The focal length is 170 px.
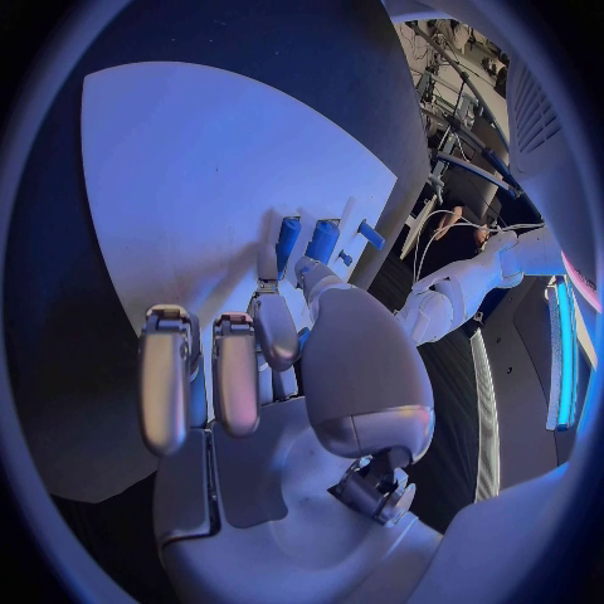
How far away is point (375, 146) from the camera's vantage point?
0.162 meters

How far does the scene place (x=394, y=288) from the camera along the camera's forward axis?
180.0 cm

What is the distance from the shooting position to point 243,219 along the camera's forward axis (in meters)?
0.107

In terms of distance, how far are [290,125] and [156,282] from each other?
0.115 metres

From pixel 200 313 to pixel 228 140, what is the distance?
0.103m

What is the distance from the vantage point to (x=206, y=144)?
63mm

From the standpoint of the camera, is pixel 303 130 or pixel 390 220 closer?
pixel 303 130

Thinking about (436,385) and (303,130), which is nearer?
(303,130)

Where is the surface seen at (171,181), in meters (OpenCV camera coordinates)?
(-0.061, -0.047, 0.061)

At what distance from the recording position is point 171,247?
0.080 meters

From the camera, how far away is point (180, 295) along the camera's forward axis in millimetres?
101

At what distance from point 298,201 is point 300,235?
0.024 m

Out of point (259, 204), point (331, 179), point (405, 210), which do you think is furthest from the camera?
point (405, 210)

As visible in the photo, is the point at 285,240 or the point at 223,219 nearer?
the point at 223,219

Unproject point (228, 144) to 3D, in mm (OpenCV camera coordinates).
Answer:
(-37, -67, 71)

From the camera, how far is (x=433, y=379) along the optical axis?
4.192 ft

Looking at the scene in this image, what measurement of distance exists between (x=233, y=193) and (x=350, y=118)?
4.68 inches

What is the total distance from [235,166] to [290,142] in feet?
0.133

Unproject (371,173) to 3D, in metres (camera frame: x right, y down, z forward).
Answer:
(0.099, -0.136, 0.188)

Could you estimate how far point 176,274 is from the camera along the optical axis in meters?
0.091

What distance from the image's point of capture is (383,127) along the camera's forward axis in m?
0.149

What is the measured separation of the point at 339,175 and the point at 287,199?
0.215ft

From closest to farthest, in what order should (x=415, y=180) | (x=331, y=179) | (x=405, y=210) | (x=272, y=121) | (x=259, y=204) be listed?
(x=272, y=121) → (x=259, y=204) → (x=331, y=179) → (x=415, y=180) → (x=405, y=210)
